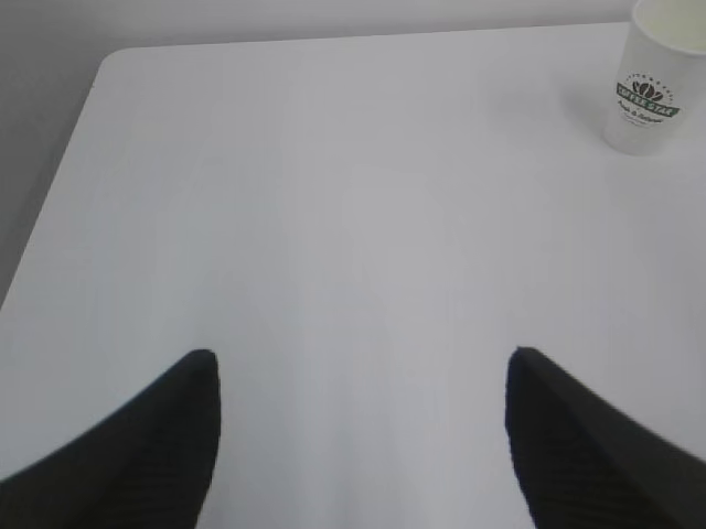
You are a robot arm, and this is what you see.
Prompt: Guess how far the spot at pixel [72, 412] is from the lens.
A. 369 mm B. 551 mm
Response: A.

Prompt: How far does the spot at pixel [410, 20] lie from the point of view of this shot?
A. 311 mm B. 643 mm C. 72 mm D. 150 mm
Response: B.

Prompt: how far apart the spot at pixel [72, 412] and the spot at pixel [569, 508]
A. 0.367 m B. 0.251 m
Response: A.

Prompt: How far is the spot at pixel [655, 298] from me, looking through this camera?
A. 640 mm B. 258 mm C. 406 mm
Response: C.

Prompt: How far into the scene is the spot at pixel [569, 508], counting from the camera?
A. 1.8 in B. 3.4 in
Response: B.

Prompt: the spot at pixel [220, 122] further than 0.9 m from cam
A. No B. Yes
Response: A.

